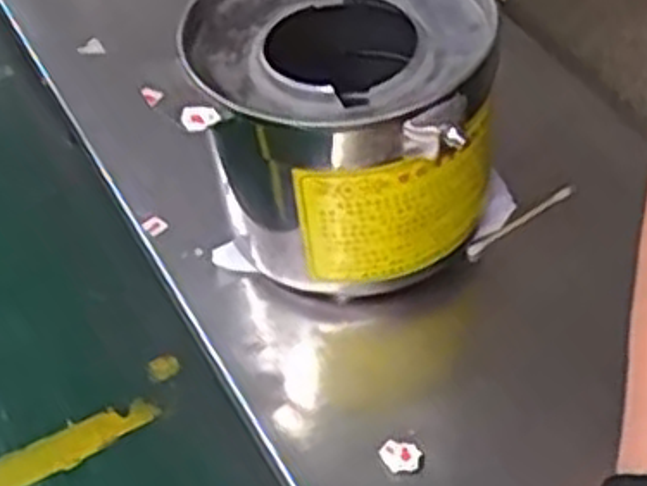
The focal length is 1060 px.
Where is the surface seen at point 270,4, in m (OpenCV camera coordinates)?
(-0.026, -0.115, 0.521)

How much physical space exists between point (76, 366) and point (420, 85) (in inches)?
8.58

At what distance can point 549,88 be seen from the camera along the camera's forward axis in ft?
1.826

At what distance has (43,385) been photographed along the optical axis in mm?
517

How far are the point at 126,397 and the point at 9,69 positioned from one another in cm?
28.2

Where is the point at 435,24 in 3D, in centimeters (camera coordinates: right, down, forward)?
(5.2, -10.1, 49.7)

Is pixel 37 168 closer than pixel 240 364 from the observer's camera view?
No

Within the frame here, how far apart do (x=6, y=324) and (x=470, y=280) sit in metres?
0.239

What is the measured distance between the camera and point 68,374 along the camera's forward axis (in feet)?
1.709

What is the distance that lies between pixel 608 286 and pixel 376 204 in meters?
0.153

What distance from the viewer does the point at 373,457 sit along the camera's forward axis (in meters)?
0.463

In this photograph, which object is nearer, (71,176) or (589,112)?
(589,112)

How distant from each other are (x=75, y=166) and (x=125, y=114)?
1092 millimetres

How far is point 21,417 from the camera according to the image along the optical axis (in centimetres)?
50.9

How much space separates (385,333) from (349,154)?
116mm

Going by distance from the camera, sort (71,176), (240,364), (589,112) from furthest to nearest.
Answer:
(71,176) > (589,112) > (240,364)

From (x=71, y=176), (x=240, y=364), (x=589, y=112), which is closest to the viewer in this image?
(x=240, y=364)

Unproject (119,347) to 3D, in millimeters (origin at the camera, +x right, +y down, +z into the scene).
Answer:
(-103, 53, 533)

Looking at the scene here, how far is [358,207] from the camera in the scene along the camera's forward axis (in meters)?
0.460

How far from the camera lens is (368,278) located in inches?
19.55

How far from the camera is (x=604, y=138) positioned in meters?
0.556

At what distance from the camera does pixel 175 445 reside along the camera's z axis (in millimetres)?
500
